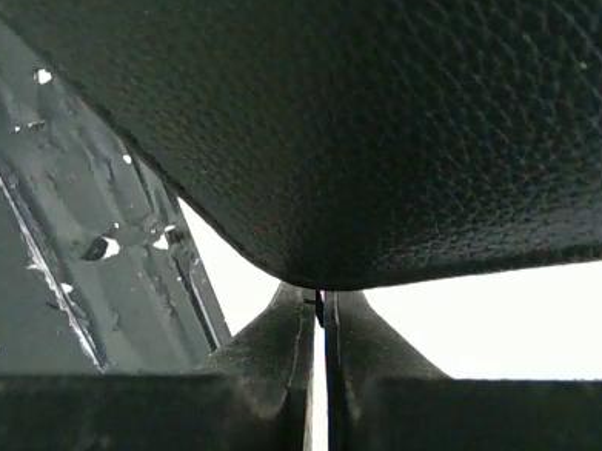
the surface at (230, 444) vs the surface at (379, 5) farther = The surface at (379, 5).
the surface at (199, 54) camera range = 80mm.
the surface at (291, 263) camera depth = 109mm.
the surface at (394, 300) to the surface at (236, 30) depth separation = 268mm.
